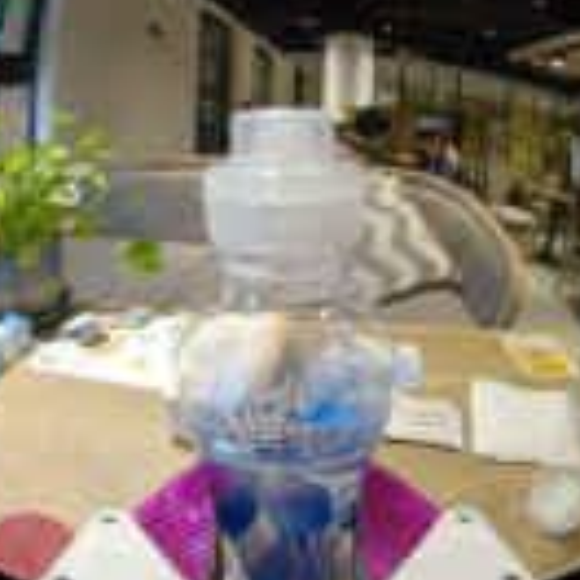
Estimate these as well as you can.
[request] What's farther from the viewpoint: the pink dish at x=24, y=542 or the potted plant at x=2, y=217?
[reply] the potted plant
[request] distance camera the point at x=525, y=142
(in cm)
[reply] 525.7cm
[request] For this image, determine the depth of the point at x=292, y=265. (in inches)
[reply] 3.2in
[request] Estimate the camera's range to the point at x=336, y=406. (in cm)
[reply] 8.1cm
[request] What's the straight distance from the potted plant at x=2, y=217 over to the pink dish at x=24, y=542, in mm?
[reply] 345mm
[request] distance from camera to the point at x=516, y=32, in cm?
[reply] 358.9cm
